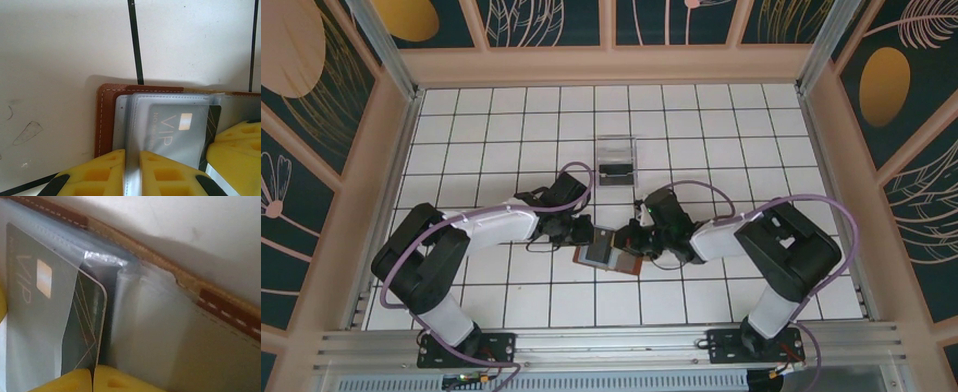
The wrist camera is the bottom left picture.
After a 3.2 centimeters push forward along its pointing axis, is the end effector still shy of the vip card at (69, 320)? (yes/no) No.
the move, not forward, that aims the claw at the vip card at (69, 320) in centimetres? 0.7 centimeters left, 1.3 centimeters up.
